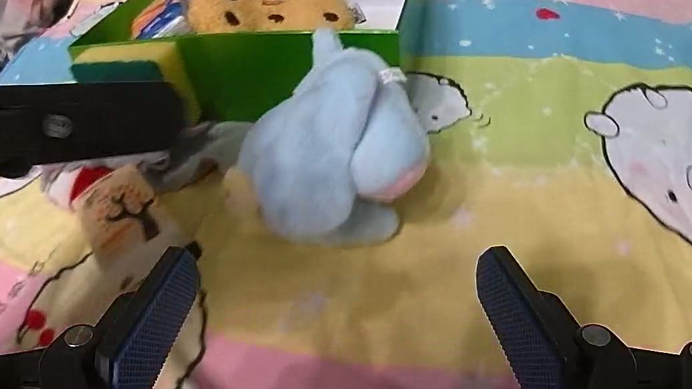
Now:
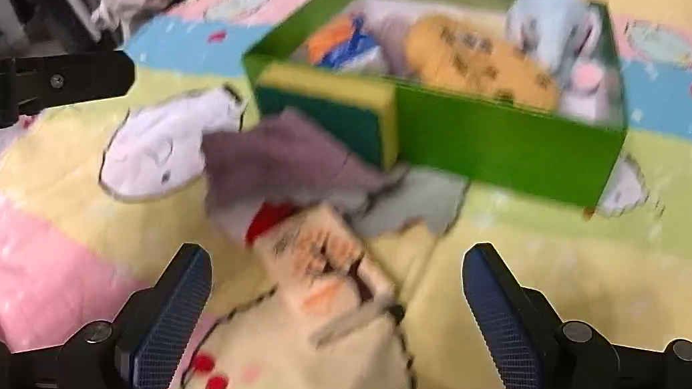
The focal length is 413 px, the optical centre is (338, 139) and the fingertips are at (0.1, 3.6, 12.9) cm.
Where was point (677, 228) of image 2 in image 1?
[510, 136]
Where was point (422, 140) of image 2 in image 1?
[223, 94]
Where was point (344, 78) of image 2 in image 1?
[144, 42]
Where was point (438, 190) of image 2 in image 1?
[236, 135]
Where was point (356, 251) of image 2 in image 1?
[148, 196]
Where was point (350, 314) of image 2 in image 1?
[138, 251]
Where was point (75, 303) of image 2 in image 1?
out of view
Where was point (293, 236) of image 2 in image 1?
[99, 193]
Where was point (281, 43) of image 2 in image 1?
[106, 30]
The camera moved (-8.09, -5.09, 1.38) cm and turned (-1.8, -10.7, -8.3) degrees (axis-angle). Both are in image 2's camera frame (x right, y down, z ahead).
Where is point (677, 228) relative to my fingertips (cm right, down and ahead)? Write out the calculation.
Match in image 1: (510, 136)
Lens distortion: too large to triangulate
Depth by eye ≈ 20.8 cm
Right of the camera ≈ 23.4 cm
Down from the camera ≈ 6.1 cm
Offset = (right, down, depth) - fingertips = (23.4, 6.1, 20.8) - (0.1, 3.6, 12.9) = (23.3, 2.5, 7.9) cm
Would closing now pinch that exact spot? no
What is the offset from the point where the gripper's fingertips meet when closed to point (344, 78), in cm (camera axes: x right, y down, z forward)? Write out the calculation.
Match in image 1: (144, 42)
Lens distortion: too large to triangulate
Depth by eye ≈ 26.1 cm
Right of the camera = (x - centre x) × depth / focal length = (344 - 338) × 26.1 / 413 = 0.4 cm
Down from the camera = (y - centre y) × depth / focal length = (78 - 139) × 26.1 / 413 = -3.9 cm
Offset = (right, down, depth) - fingertips = (0.4, -3.9, 26.1) - (0.1, 3.6, 12.9) = (0.3, -7.5, 13.2) cm
Would closing now pinch that exact spot? no
